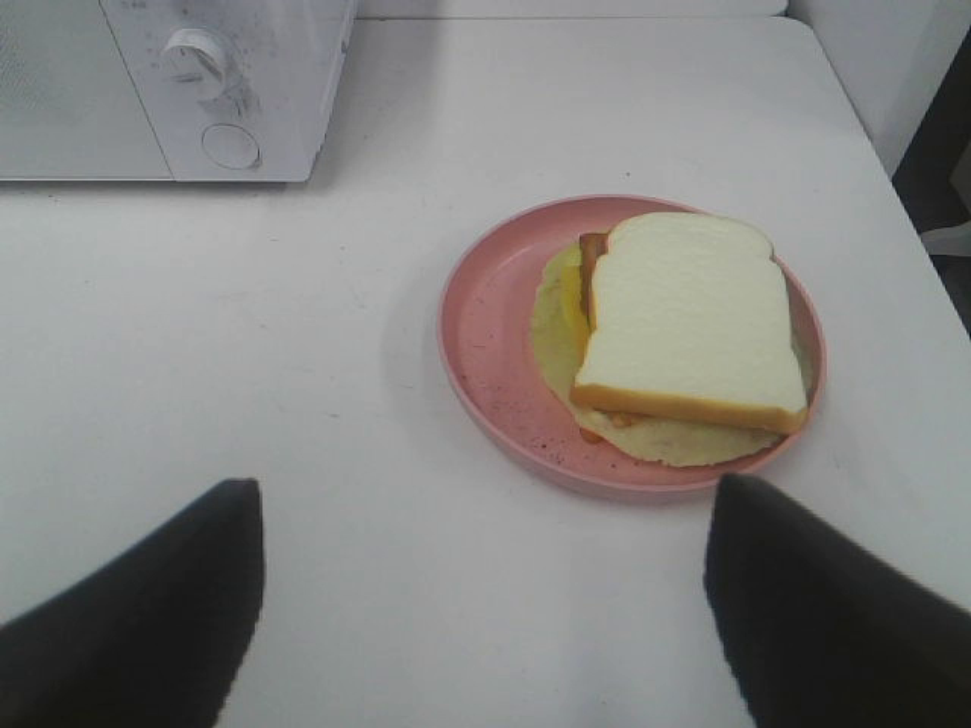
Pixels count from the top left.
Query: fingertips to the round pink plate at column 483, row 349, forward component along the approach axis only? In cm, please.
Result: Roughly 30.9 centimetres.
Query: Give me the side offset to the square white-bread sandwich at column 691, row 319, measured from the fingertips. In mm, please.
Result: Right 112 millimetres.
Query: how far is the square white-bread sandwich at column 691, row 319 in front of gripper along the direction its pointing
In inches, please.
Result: Roughly 10.4 inches.
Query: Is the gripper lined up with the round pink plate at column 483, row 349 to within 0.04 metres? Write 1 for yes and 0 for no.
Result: 0
